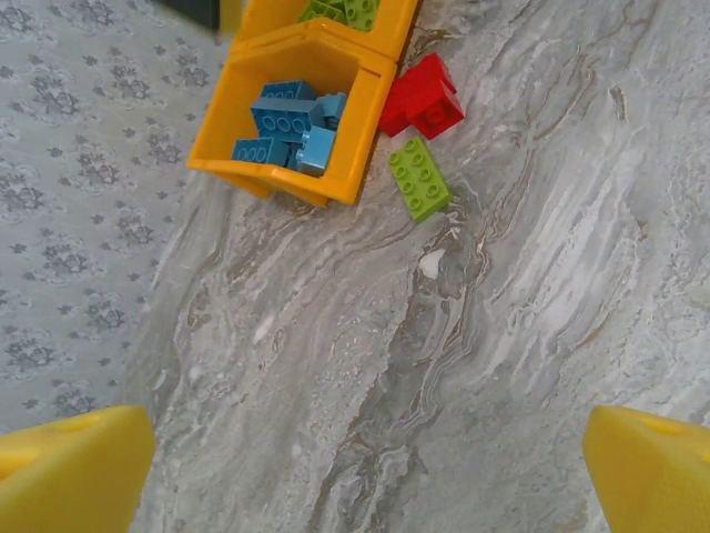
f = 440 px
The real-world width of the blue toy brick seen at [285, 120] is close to 35 millimetres.
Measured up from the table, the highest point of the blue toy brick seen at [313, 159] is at 60 millimetres.
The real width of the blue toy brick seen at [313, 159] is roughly 22 millimetres.
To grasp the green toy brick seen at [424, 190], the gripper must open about 32 millimetres.
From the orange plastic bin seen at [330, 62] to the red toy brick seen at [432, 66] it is 86 millimetres.
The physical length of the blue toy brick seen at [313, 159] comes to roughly 37 millimetres.
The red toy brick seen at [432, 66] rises 20 millimetres from the table.
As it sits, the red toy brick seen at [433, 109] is 29 millimetres tall.
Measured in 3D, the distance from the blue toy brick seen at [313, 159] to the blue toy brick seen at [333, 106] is 65 millimetres.
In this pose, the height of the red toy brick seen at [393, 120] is 20 millimetres.
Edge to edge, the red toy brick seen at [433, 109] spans 35 millimetres.
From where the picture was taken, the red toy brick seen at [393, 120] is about 348 millimetres away.
